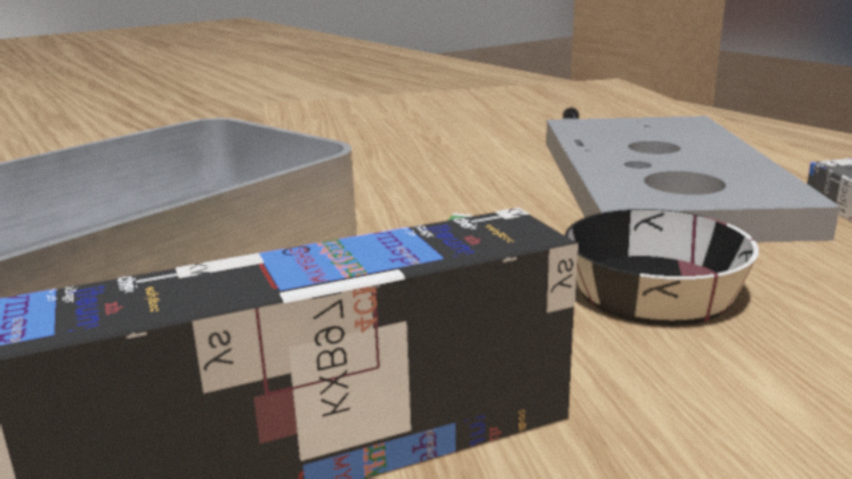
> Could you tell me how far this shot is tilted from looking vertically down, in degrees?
68 degrees
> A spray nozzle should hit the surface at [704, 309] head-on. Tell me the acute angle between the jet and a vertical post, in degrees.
70 degrees
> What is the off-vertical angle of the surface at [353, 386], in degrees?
0 degrees
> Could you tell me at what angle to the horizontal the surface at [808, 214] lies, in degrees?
89 degrees
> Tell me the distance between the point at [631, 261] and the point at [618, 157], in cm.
13 centimetres
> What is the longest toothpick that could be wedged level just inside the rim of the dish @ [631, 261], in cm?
8 centimetres
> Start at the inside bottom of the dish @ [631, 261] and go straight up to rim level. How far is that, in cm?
2 centimetres
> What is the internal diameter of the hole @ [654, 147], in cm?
3 centimetres
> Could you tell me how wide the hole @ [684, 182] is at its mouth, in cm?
4 centimetres
